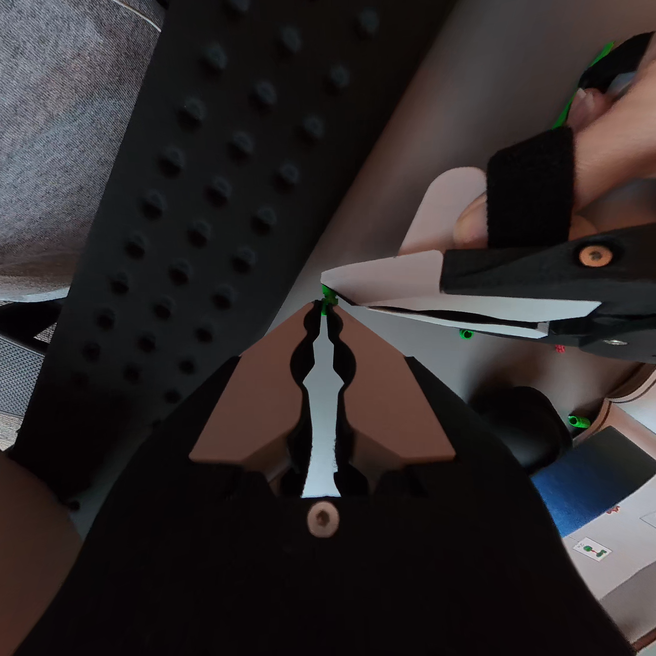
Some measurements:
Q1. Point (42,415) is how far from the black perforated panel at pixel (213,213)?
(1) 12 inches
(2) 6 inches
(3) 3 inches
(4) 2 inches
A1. (2)

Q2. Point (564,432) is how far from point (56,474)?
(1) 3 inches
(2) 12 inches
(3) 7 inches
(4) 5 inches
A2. (2)

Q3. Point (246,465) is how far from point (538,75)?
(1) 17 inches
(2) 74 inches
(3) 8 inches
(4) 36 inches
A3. (3)

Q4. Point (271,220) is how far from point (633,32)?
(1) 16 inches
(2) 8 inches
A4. (2)

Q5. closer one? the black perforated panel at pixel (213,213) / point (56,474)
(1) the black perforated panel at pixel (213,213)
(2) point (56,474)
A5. (1)

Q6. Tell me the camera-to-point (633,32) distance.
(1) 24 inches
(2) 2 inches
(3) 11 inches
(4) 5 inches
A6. (4)

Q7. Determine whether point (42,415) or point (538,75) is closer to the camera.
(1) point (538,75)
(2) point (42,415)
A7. (1)

